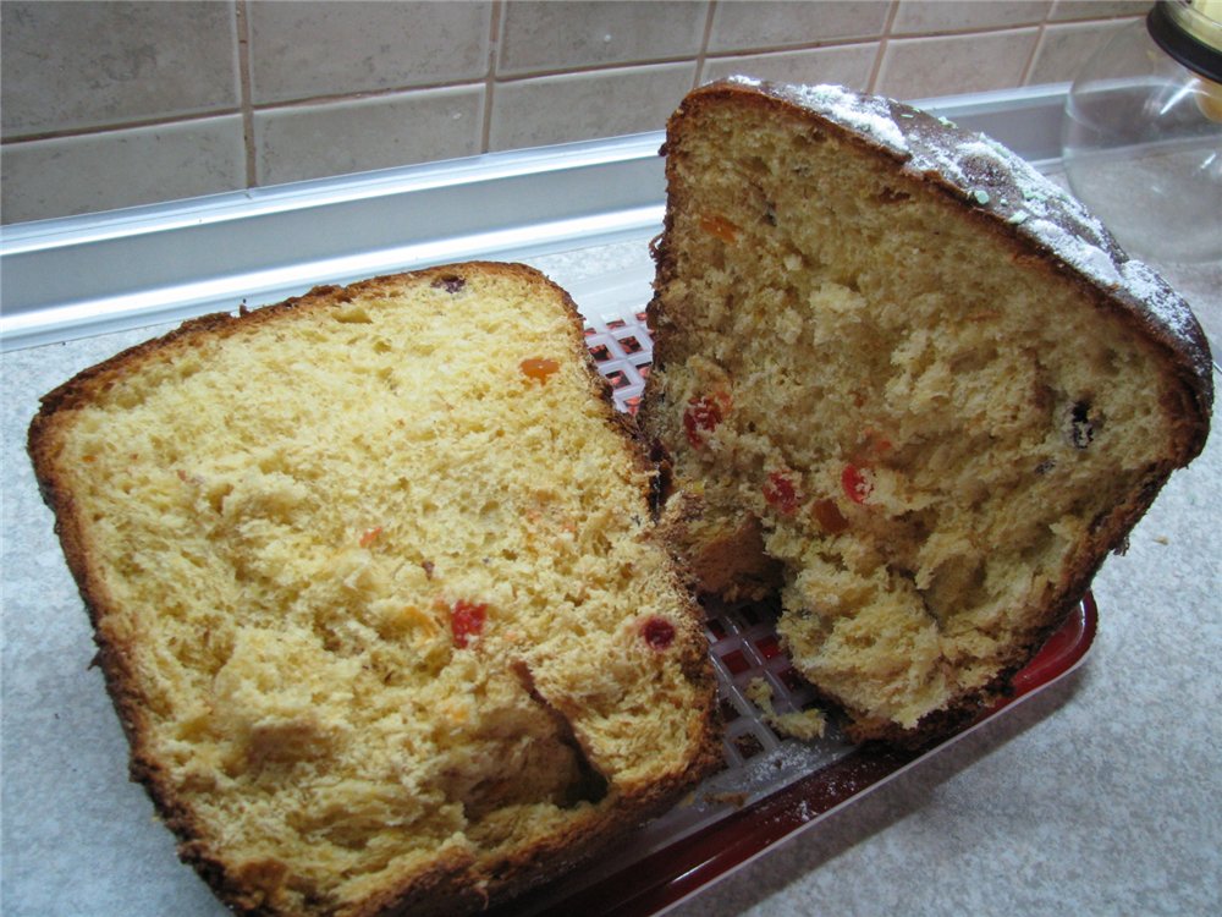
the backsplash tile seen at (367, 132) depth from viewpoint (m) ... 0.667
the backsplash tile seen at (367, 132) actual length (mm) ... 95
